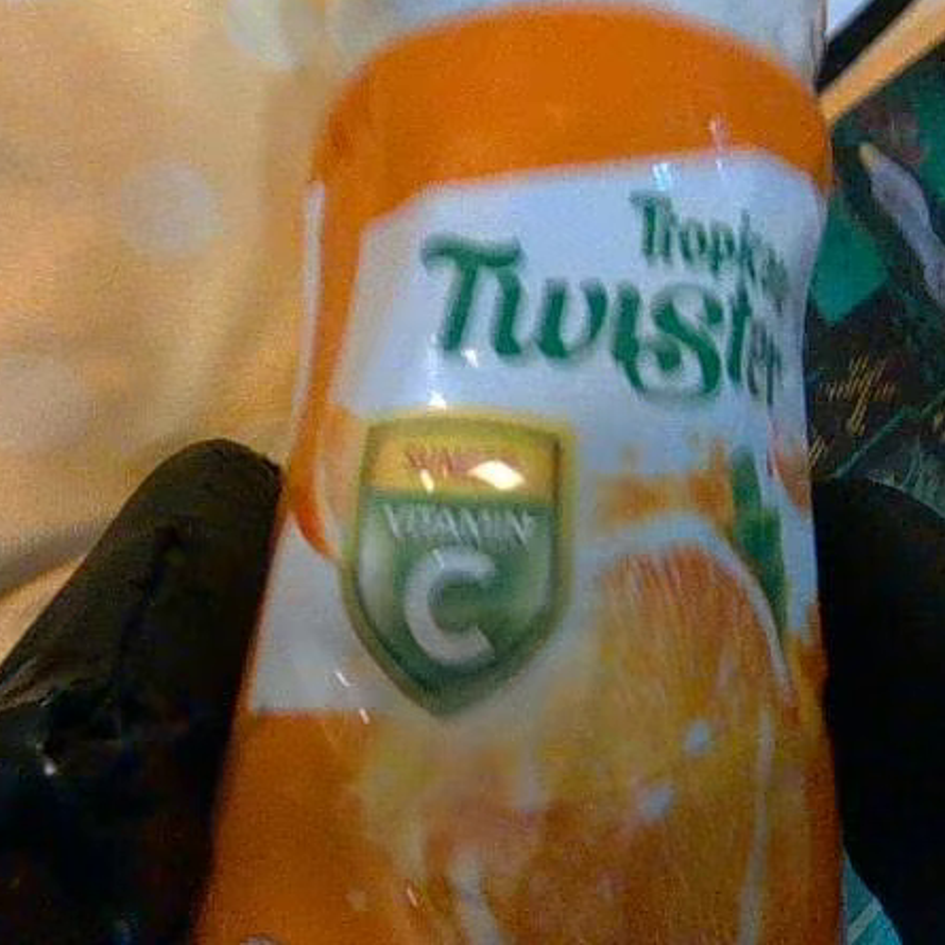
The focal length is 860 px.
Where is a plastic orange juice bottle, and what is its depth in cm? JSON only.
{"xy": [568, 523], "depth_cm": 6.3}
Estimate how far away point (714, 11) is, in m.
0.072
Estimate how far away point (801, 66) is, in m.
0.077
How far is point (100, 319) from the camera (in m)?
0.095
